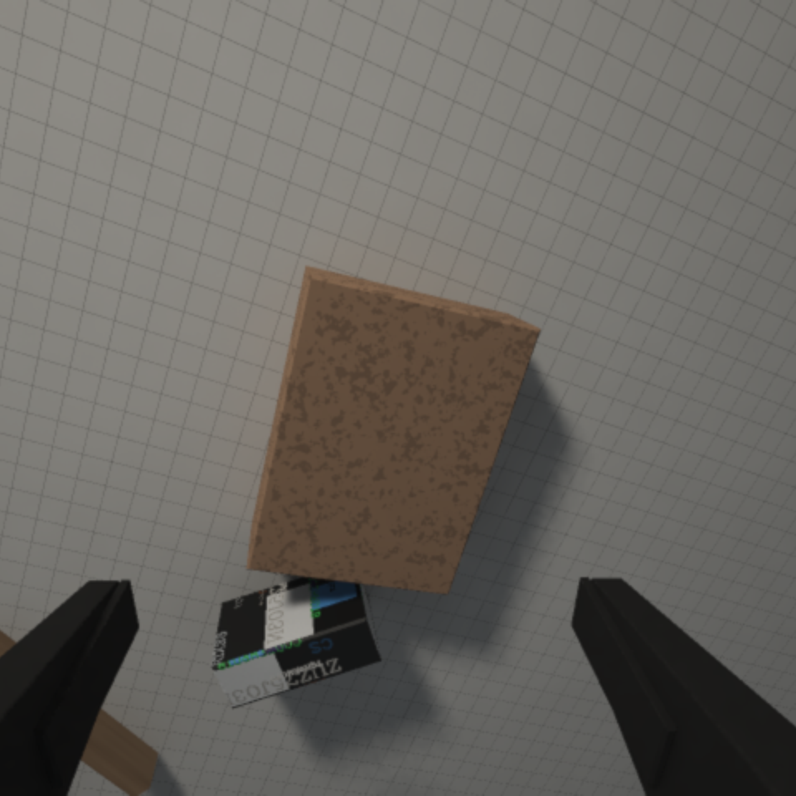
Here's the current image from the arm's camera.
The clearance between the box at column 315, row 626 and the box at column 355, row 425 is 8 millimeters.
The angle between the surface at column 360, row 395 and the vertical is 90 deg.
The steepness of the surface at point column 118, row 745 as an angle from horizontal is 90 deg.
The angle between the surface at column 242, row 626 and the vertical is 0 deg.
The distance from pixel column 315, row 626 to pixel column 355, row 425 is 70 millimeters.
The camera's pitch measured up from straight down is 22 deg.
